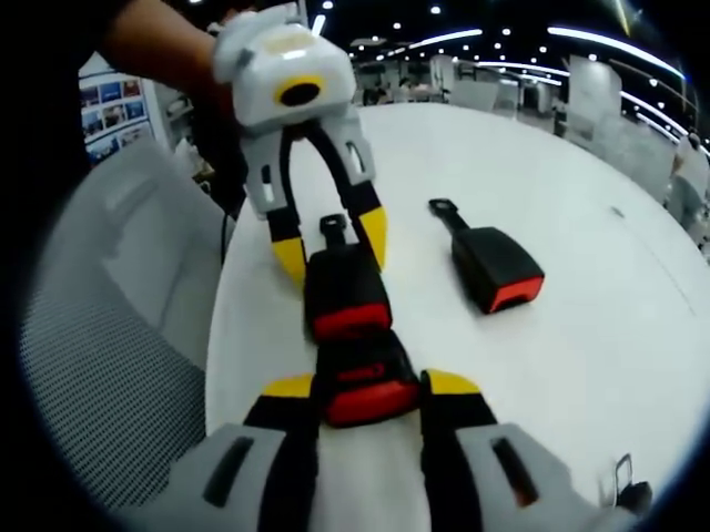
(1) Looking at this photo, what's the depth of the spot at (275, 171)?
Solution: about 14.7 cm
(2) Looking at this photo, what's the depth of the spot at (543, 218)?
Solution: about 21.8 cm
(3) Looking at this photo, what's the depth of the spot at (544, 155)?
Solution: about 40.8 cm
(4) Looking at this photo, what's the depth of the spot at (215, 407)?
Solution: about 11.4 cm
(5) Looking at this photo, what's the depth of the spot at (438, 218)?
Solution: about 23.3 cm
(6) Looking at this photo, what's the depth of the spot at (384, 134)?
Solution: about 55.5 cm
